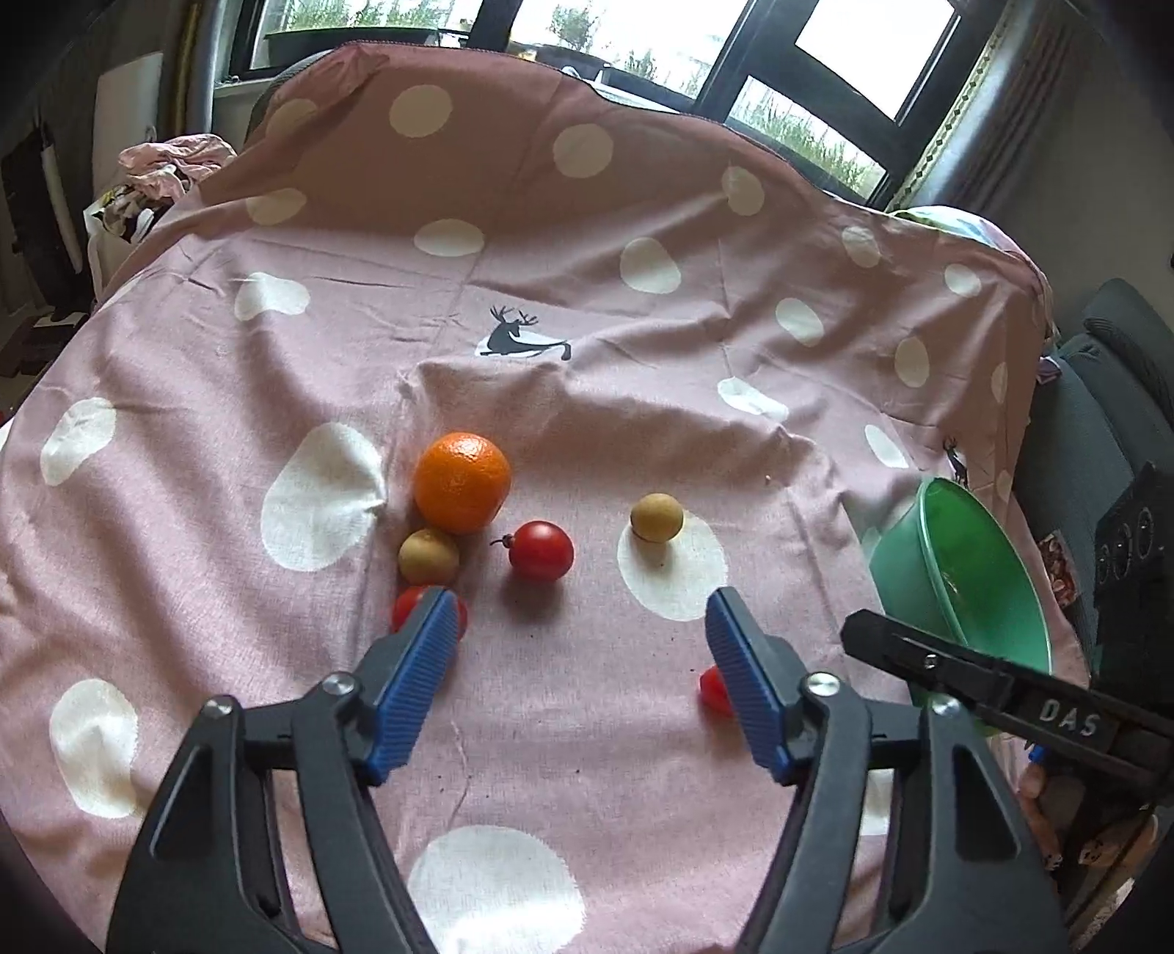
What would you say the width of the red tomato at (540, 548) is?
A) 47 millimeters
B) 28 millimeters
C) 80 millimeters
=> B) 28 millimeters
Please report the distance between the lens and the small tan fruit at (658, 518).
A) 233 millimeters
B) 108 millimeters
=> A) 233 millimeters
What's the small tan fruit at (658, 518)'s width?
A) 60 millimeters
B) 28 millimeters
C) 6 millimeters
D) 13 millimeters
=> B) 28 millimeters
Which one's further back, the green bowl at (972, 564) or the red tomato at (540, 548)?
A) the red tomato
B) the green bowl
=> B) the green bowl
